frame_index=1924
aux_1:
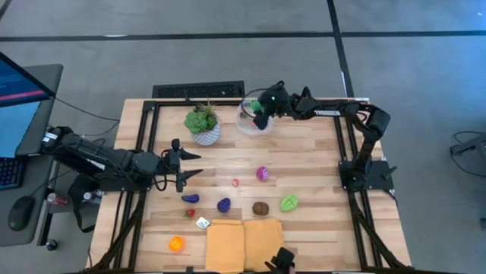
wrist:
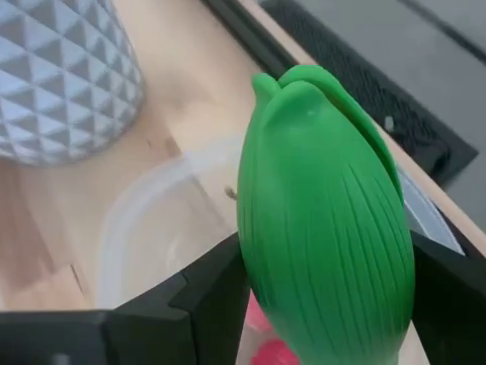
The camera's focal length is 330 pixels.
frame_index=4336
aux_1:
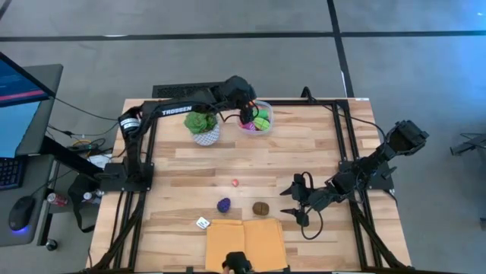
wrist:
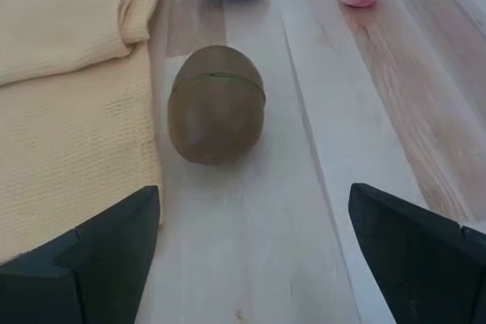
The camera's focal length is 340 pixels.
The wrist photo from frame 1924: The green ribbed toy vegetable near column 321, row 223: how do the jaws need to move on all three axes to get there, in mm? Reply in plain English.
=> Approximately 4 mm to the left, 23 mm up and 32 mm back.
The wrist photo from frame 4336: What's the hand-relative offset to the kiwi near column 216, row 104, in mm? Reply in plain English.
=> 14 mm to the left, 15 mm up and 60 mm forward in the gripper frame.
